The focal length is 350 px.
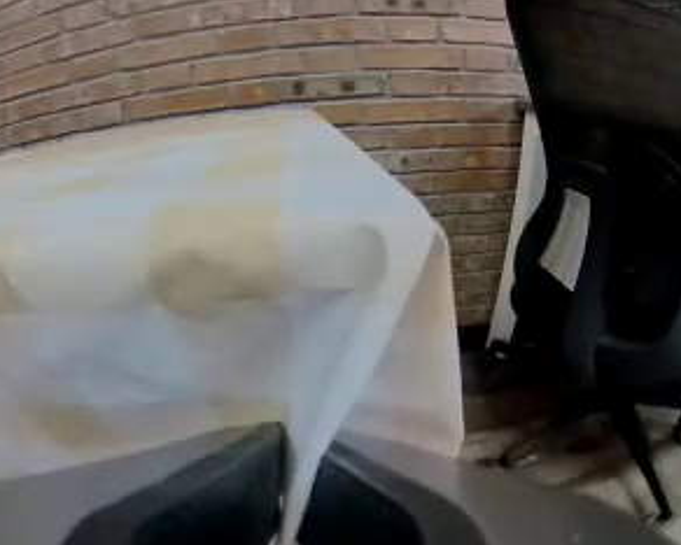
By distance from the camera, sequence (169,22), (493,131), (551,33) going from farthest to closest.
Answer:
(493,131), (169,22), (551,33)

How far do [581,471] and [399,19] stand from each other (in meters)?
1.112

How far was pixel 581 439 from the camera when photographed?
782mm

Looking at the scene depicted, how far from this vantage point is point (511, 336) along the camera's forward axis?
1032mm

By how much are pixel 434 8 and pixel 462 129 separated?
11.44 inches

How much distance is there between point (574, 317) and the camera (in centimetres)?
55.8

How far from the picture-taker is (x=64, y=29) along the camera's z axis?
21.71 inches

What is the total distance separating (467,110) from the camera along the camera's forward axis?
795mm

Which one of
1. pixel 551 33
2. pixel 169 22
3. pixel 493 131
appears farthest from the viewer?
pixel 493 131

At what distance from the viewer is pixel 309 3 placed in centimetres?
63.6

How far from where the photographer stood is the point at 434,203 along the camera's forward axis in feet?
2.933

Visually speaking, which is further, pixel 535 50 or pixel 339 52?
pixel 339 52

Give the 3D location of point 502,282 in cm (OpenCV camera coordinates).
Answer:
(47.0, 3.2, 99.7)

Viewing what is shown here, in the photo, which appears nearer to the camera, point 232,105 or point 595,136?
point 595,136

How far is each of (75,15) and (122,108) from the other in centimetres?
25.7

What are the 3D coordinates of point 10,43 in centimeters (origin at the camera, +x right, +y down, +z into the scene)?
(-78.4, -56.4, 52.8)

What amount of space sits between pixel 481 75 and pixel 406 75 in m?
0.189

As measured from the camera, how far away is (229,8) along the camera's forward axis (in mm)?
613

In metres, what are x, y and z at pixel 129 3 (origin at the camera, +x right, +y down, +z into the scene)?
(-0.445, -0.597, 0.563)

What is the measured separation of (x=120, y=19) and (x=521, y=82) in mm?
962

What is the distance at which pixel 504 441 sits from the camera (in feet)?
2.700

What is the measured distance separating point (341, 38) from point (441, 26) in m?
0.236

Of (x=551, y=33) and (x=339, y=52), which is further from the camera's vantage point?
(x=339, y=52)
